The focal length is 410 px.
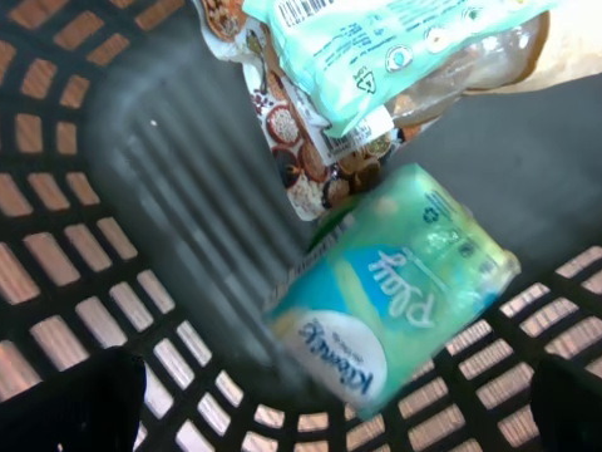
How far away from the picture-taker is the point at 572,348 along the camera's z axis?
0.16 m

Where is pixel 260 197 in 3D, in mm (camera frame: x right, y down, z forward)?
(-24, -17, 243)

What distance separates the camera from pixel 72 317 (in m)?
0.17

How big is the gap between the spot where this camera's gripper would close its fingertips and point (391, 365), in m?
0.04

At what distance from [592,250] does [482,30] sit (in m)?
0.13

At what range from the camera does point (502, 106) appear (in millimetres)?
223

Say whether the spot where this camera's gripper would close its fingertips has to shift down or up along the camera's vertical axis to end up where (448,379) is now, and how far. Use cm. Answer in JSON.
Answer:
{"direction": "down", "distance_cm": 4.2}

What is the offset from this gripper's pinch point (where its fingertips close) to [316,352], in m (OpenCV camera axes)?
(-0.001, 0.007, 0.039)

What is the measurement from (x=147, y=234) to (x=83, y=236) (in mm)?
43

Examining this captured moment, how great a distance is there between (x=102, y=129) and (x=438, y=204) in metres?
0.20

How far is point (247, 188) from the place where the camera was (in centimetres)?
24.3

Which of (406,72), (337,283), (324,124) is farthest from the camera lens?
(324,124)

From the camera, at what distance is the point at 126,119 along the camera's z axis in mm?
244

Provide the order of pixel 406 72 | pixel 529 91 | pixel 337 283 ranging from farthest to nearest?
1. pixel 529 91
2. pixel 406 72
3. pixel 337 283

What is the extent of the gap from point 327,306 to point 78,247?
132 mm

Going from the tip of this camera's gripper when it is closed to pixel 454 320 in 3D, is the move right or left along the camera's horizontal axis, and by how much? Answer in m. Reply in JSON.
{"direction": "right", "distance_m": 0.042}

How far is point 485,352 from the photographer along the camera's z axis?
19.3 centimetres

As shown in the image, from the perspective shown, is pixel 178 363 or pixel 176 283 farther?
pixel 176 283

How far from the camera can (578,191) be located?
223mm

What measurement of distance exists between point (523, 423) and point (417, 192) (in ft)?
0.33

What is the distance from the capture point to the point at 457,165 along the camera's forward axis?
230 mm

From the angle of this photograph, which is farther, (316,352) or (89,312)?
(89,312)

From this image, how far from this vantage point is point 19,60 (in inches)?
7.29

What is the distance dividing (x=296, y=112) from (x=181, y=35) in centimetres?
8.2

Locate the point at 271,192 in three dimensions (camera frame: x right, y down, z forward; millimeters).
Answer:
(-17, -19, 242)

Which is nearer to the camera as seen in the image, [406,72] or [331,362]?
[331,362]

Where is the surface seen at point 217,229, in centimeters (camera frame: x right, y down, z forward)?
(-4.9, 0.2, 24.7)
